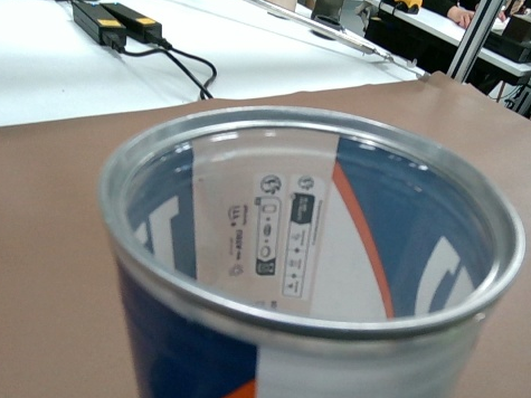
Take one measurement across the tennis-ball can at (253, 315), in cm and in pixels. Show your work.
Actual size ≈ 7.3 cm
Endpoints: (125, 315), (485, 315)
Apparent size = 485 - 125 = 360 px
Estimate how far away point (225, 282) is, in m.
0.159
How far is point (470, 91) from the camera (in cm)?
104.3
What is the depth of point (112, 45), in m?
0.672
